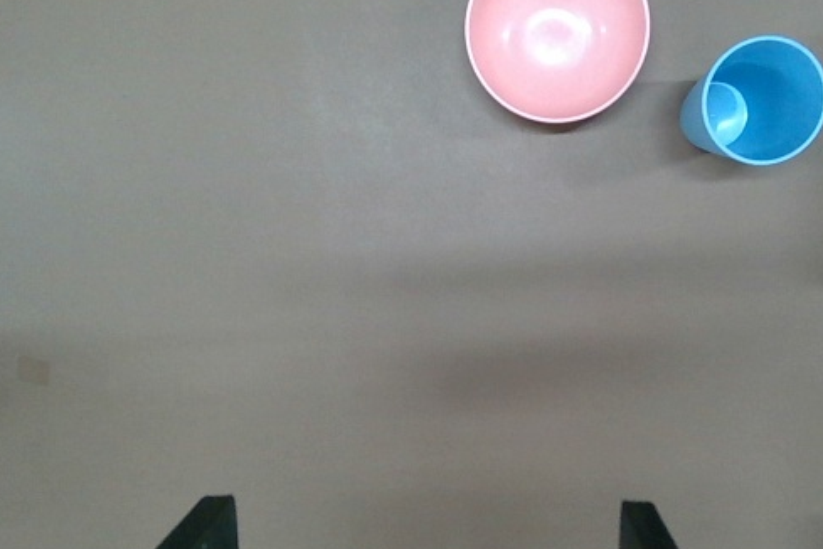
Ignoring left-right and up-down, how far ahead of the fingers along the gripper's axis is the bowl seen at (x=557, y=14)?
37.8 cm ahead.
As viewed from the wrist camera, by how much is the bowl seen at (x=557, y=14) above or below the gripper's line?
Go 22.5 cm up.
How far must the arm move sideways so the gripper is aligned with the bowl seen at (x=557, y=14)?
From here, 7.8 cm to the right.
